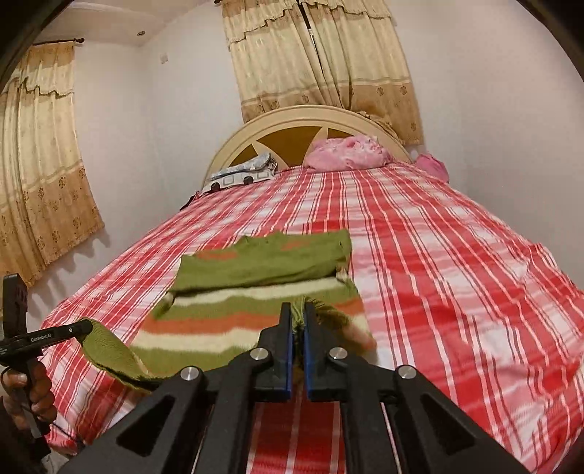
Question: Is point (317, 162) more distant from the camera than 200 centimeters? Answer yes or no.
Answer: no

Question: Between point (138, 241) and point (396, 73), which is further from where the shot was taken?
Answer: point (396, 73)

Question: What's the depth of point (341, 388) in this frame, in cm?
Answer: 7 centimeters

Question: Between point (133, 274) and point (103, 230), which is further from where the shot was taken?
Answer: point (103, 230)

